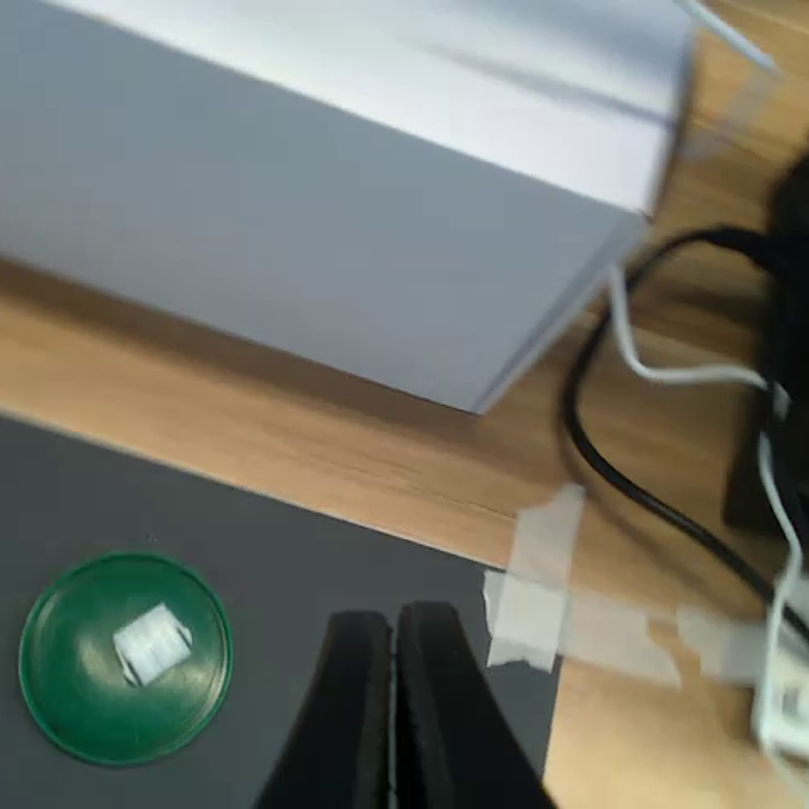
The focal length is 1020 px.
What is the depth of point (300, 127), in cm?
34.6
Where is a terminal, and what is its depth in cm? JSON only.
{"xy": [154, 641], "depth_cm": 44.7}
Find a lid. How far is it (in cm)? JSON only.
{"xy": [75, 710], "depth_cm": 43.1}
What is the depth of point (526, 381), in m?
0.538
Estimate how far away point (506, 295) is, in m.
0.407
